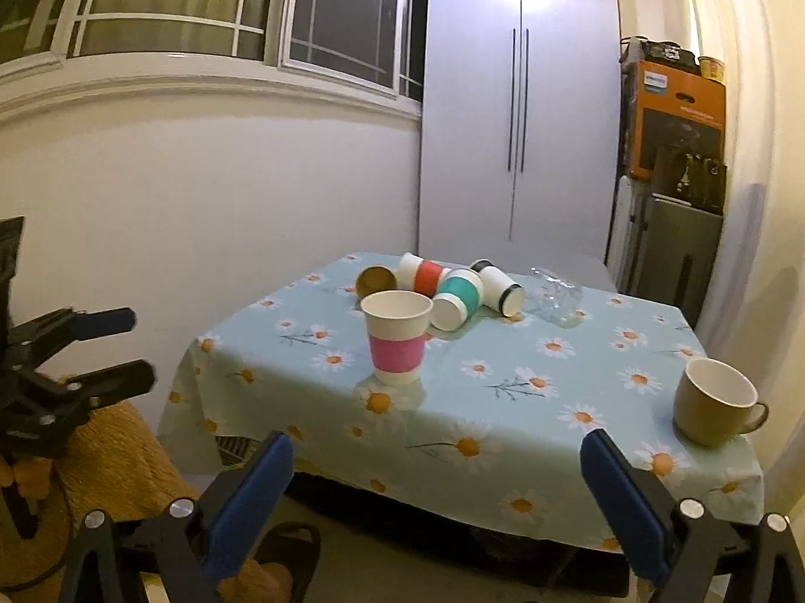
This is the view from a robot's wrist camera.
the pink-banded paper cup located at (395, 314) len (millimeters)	106
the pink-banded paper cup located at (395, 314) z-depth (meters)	0.377
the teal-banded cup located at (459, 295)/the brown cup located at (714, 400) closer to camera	brown cup
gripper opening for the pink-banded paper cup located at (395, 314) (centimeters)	6.3
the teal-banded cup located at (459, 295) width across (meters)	0.064
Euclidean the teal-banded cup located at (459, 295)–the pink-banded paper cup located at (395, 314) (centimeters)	15.6
